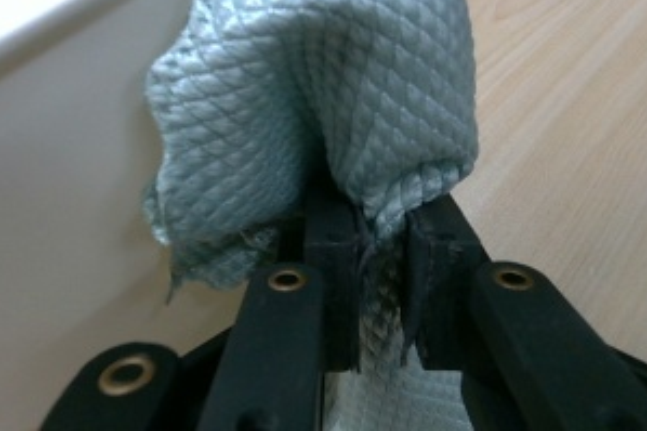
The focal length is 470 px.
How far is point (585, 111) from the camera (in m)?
0.228
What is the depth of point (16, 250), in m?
0.086
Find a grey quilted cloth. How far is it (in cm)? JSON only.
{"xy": [312, 76], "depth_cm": 8.2}
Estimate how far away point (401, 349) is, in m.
0.091
